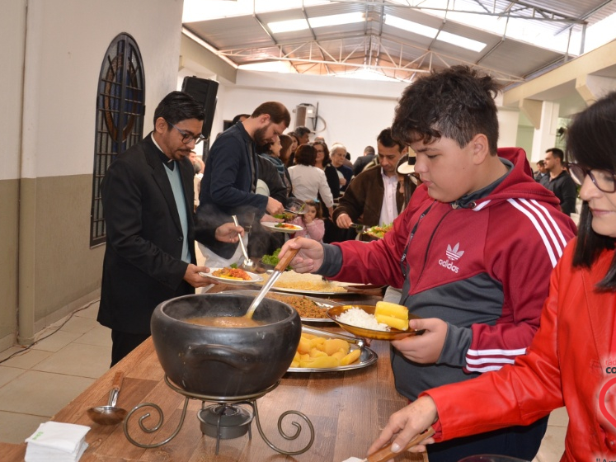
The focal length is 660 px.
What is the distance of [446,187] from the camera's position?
1.68 m

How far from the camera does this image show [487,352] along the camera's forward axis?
1549mm

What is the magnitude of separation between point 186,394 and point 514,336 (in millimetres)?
797

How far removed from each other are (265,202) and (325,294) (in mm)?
1414

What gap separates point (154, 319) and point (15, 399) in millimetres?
2865

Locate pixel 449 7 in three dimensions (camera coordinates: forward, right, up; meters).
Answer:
(11.94, 2.60, 4.09)

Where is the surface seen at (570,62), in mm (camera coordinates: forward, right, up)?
(11838, 4783, 3076)

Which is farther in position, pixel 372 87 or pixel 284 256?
pixel 372 87

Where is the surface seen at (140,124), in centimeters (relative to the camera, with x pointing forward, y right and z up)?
(717, -182, 116)

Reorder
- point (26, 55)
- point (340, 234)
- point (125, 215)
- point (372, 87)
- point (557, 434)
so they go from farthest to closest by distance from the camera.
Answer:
1. point (372, 87)
2. point (340, 234)
3. point (26, 55)
4. point (557, 434)
5. point (125, 215)

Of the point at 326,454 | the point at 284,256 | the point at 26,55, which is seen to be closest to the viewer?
the point at 326,454

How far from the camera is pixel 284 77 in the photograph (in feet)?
57.6

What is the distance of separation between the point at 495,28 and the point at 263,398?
11904 millimetres

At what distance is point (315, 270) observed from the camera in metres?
2.13

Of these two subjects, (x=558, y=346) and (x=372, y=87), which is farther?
(x=372, y=87)

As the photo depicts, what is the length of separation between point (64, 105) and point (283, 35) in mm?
10327

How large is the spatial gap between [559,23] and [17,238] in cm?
1006

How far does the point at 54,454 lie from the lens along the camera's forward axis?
46.0 inches

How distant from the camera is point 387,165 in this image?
4.61 meters

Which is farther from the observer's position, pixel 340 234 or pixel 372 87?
pixel 372 87

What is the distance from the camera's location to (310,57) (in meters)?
17.4

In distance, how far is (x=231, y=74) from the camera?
55.2ft

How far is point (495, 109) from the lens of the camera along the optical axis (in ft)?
5.52
